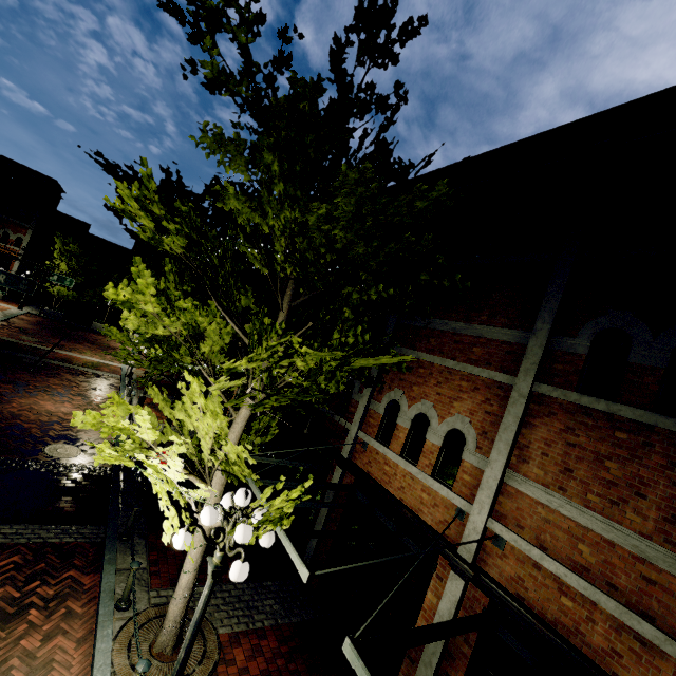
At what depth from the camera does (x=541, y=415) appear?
584cm

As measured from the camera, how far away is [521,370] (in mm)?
6195

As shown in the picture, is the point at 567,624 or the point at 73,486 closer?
the point at 567,624

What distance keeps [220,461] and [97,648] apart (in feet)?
12.4

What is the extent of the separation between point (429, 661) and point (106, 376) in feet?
70.9

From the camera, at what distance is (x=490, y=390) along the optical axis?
6711mm

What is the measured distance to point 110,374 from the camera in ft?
69.3

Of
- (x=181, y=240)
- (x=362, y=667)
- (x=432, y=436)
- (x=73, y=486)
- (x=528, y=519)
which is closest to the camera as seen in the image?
(x=362, y=667)

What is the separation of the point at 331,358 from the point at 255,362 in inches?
50.6

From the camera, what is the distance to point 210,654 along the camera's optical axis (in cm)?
623

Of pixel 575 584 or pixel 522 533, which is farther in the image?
pixel 522 533

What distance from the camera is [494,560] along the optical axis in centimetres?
570

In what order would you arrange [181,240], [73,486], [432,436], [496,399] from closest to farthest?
1. [181,240]
2. [496,399]
3. [432,436]
4. [73,486]

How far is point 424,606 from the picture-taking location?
641 centimetres

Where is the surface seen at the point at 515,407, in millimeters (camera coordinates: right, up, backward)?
(3192, -1241, -6062)

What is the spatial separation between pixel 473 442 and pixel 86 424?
6.91 m

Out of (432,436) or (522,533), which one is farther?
(432,436)

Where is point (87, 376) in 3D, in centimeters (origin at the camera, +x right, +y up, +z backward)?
(-1426, -219, -1922)

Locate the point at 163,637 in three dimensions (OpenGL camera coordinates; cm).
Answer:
(-309, -529, -597)

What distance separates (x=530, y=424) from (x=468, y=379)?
60.1 inches

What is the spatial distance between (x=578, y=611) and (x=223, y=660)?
19.9ft

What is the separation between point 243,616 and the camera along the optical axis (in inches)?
287

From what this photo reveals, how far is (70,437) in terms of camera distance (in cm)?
1215
